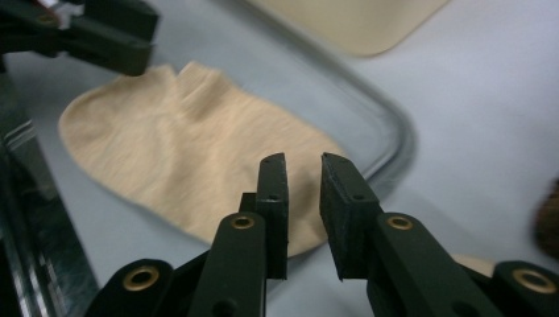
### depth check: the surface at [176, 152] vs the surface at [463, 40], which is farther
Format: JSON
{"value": "surface at [463, 40]"}

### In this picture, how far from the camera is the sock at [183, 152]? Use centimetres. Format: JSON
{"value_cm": 14}

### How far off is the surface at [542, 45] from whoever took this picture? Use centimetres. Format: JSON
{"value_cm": 17}

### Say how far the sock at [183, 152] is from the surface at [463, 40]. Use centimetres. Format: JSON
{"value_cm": 18}

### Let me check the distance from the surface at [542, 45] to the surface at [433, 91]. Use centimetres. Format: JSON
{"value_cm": 7}

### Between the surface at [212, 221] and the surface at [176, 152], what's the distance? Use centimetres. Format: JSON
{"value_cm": 4}

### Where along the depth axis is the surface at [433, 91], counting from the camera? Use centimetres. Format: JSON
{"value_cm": 16}

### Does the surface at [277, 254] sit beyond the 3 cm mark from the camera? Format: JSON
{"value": true}

